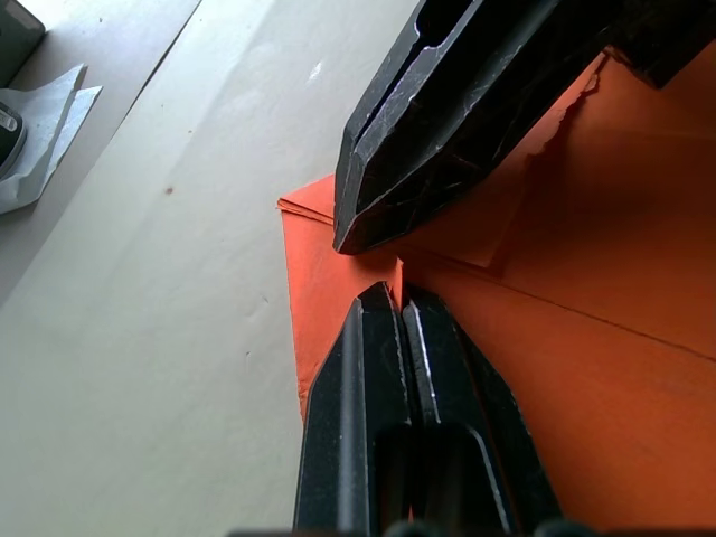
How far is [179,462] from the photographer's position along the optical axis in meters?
0.112

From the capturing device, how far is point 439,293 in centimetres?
9.9

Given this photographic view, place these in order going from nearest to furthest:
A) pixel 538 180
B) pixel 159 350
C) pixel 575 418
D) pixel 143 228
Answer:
1. pixel 575 418
2. pixel 538 180
3. pixel 159 350
4. pixel 143 228

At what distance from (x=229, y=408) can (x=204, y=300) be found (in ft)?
0.117

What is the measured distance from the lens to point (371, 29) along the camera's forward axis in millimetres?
158

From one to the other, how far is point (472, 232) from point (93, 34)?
283 mm

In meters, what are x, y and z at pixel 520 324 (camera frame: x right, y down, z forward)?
(0.033, 0.012, 0.090)

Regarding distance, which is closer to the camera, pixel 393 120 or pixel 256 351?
pixel 393 120

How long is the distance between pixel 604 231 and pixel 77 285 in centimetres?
17.2

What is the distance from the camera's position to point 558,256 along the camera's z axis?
9.3 cm

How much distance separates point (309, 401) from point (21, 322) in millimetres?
160

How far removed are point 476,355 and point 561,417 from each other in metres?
0.021

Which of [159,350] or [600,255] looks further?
[159,350]

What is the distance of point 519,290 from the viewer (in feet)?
0.304

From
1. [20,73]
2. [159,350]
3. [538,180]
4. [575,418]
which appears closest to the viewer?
[575,418]

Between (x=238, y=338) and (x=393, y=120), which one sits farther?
(x=238, y=338)

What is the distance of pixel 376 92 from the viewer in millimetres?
88

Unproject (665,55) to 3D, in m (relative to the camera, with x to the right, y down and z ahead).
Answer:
(0.057, -0.039, 0.081)

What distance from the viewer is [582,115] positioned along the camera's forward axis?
104mm

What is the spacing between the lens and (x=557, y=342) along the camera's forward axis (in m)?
0.085

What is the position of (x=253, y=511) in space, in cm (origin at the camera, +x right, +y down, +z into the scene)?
(-2.4, 5.5, 9.8)

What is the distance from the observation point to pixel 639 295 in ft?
0.275
